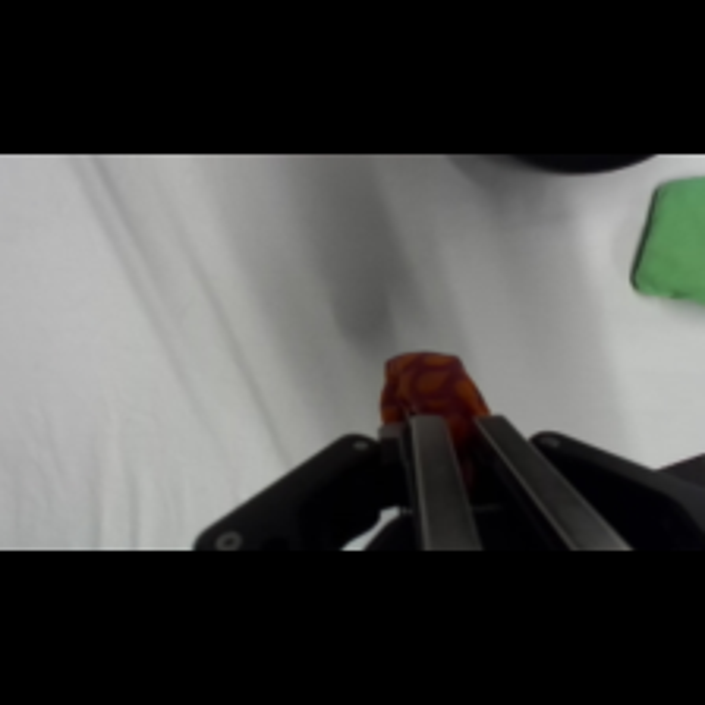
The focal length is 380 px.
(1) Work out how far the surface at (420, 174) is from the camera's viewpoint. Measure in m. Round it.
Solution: 0.27 m.
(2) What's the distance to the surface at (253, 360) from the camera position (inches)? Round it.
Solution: 12 in.
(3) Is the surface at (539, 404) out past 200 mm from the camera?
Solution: Yes.
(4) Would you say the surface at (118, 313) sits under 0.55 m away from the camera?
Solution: Yes.
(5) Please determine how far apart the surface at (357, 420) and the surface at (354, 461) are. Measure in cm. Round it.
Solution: 22 cm.
